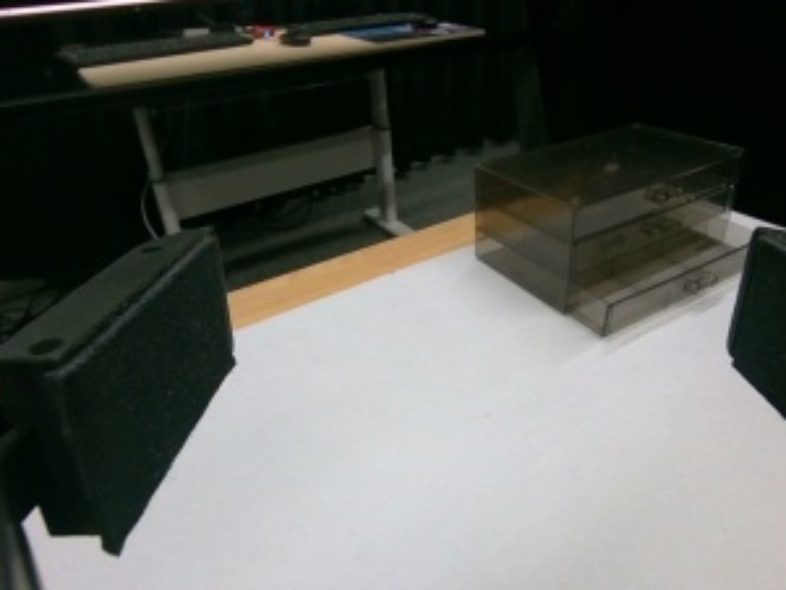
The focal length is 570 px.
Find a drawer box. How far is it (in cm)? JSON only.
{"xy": [612, 225], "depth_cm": 48.1}
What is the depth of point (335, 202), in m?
2.474
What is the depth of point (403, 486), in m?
0.345
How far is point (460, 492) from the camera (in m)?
0.340
